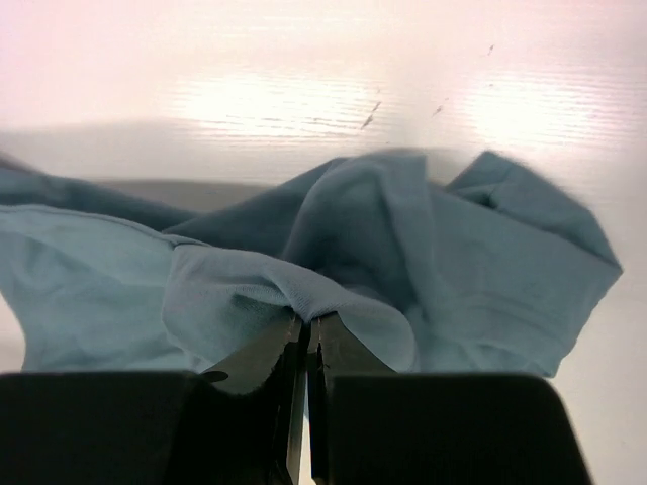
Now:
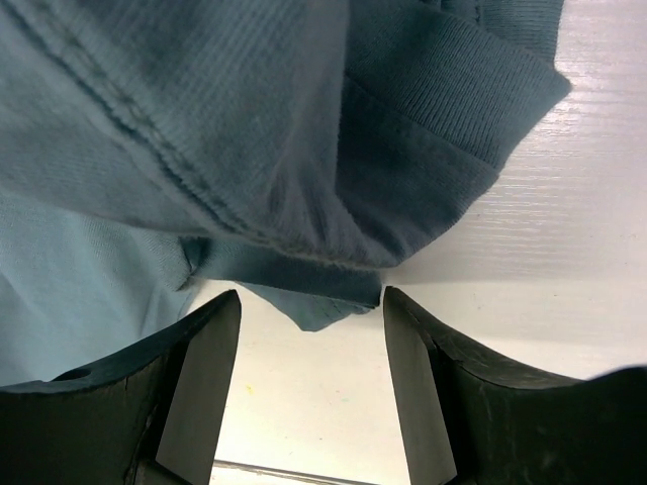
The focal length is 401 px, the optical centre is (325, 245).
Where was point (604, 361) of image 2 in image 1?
out of view
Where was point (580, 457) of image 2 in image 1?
on the gripper
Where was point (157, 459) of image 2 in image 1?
on the gripper
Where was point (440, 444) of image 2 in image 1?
on the gripper
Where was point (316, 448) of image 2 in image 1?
out of view
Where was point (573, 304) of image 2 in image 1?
out of view
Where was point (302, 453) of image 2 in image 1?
out of view
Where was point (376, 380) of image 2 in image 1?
out of view
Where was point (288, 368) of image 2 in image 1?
out of view
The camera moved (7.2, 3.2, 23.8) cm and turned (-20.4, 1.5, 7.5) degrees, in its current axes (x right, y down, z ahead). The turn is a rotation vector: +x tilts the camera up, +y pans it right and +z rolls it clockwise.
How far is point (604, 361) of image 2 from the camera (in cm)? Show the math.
Match in image 1: out of view, so can't triangulate
Depth ≈ 16.8 cm
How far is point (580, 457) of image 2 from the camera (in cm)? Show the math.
Match in image 1: it moves with the camera, so can't triangulate
Depth ≈ 4.0 cm
